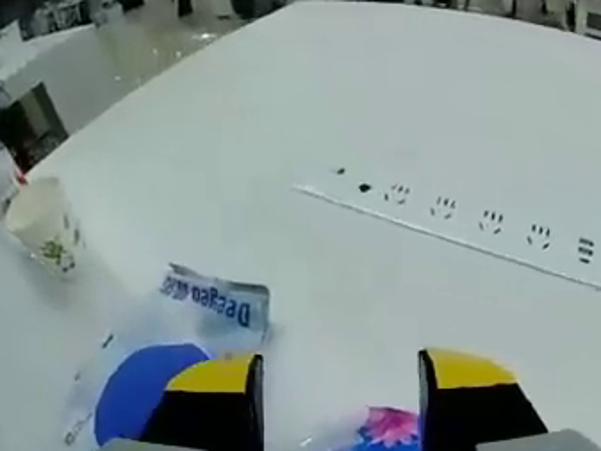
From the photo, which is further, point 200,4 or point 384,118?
point 200,4

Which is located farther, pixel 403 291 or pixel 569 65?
pixel 569 65

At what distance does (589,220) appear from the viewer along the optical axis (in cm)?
24.8

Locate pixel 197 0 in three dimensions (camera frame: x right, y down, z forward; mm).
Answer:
(-1362, -2750, 3967)

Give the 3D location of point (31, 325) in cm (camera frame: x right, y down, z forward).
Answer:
(-26.1, 10.1, 28.6)

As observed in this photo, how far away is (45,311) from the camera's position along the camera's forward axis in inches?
11.62

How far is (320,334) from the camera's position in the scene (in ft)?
0.792

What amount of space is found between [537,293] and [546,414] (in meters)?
0.089

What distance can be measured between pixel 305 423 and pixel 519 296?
0.536 ft

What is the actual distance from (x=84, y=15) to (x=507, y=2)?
5192 millimetres

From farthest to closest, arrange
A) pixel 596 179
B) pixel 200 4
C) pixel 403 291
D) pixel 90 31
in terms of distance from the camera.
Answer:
pixel 200 4, pixel 90 31, pixel 596 179, pixel 403 291

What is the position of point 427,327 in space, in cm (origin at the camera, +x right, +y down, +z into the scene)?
(8.0, 6.7, 22.8)

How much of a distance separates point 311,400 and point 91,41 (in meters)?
2.015

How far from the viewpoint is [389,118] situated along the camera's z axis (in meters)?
0.398

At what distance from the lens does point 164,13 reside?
14.016 feet

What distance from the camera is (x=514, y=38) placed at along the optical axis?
0.522 m

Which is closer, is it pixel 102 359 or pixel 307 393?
pixel 307 393

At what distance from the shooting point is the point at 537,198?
0.277 metres

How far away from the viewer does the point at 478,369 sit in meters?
0.087

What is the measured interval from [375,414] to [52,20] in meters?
5.862

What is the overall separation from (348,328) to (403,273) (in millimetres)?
58

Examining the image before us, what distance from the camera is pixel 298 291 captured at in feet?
0.878

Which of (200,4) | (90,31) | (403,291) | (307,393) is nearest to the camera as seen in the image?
(307,393)
